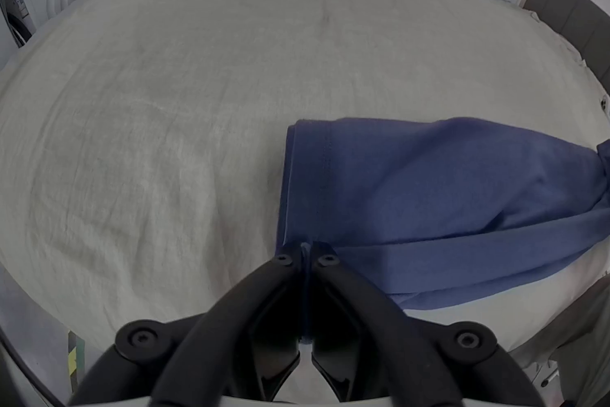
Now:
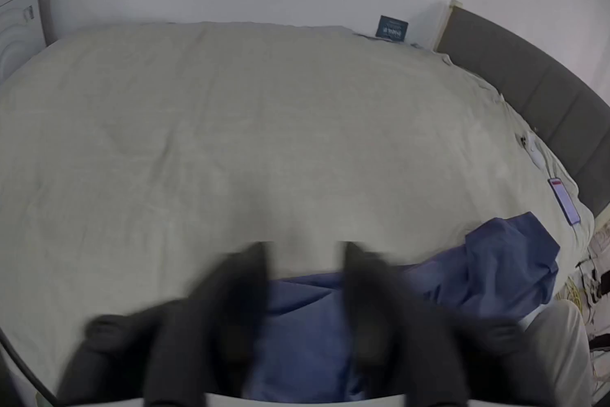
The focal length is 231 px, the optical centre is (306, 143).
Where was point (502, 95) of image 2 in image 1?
[584, 60]
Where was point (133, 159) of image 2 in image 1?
[288, 21]
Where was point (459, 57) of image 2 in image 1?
[545, 17]
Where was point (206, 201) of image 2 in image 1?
[391, 61]
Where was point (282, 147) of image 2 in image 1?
[440, 37]
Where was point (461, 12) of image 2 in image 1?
out of view
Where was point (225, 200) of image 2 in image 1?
[410, 64]
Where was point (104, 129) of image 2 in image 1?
[236, 1]
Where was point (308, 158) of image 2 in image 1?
[464, 50]
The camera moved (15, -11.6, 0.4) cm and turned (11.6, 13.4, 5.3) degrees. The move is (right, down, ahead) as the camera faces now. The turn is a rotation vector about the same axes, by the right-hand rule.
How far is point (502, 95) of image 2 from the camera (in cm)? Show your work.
Same point in image 1: (584, 60)
Lens distortion: too large to triangulate
Depth ~ 71.0 cm
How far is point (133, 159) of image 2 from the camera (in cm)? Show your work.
Same point in image 1: (288, 21)
Lens distortion: too large to triangulate
Depth ~ 27.2 cm
